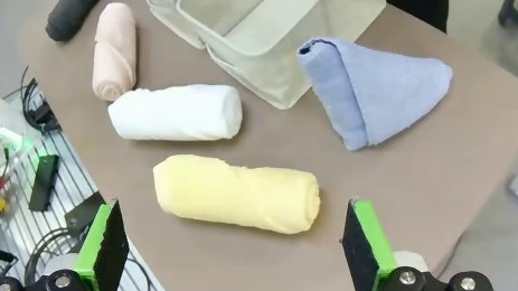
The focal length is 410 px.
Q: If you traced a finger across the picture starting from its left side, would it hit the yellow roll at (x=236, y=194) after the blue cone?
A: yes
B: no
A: B
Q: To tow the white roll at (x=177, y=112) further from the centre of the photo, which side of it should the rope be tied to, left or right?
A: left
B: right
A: A
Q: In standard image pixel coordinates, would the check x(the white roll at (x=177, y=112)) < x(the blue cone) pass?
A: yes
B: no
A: A
